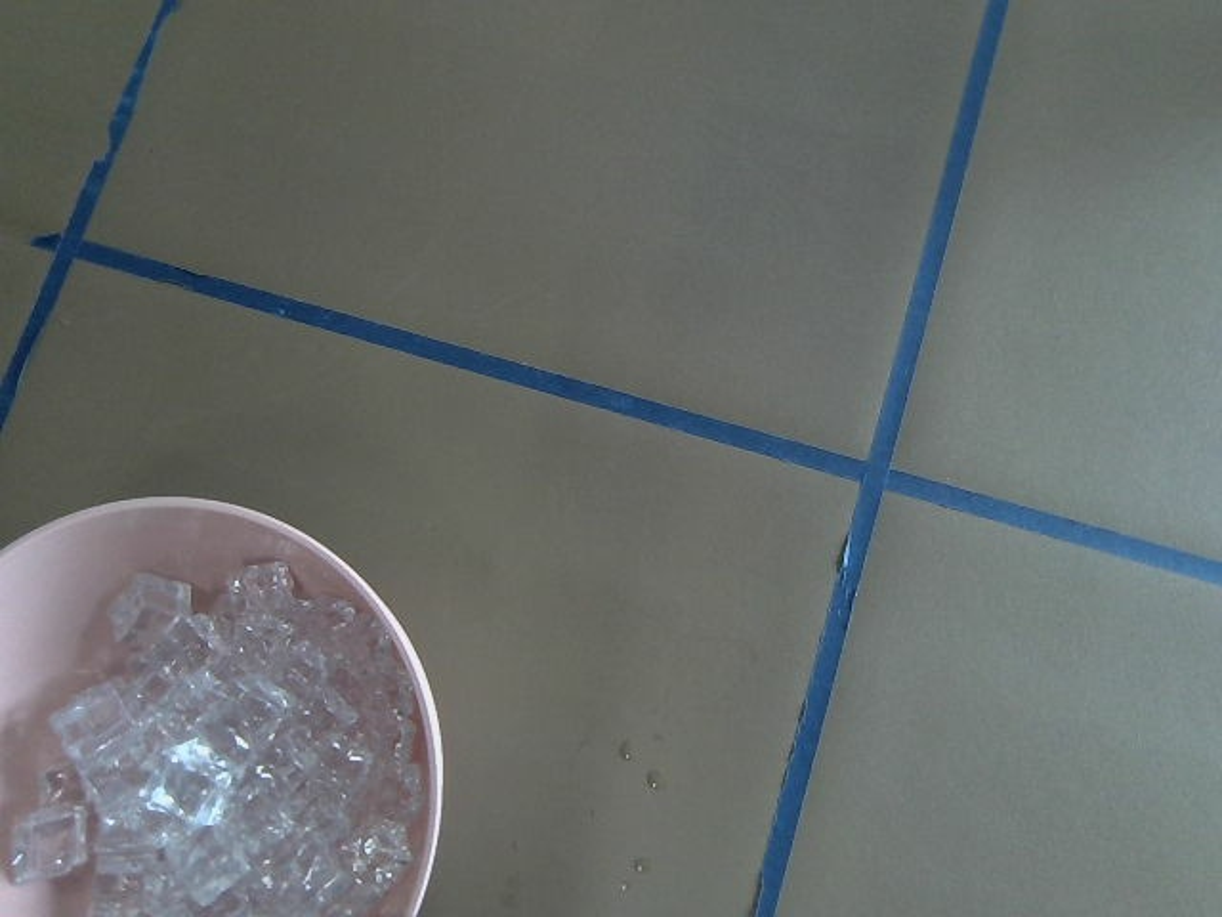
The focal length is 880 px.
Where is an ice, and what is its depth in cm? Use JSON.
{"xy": [48, 839], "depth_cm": 34.4}
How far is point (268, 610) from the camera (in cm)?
36.4
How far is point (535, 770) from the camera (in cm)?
38.7
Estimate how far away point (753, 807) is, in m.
0.382
